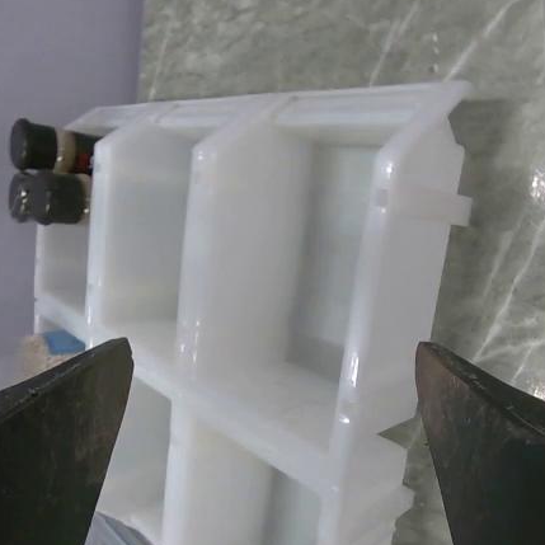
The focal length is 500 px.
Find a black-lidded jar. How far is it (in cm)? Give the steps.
Pixel: (59, 195)
Edges: (28, 197), (89, 197)
Span in pixels = 89 − 28 = 61 px
Physical span ≈ 4.4 cm
Depth = focal length × physical span / span in pixels = 500 × 4.4 / 61 = 36.1 cm
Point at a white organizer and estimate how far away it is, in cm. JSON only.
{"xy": [262, 244], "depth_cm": 30.3}
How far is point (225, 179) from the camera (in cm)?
27.4
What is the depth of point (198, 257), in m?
0.281
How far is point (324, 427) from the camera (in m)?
0.241
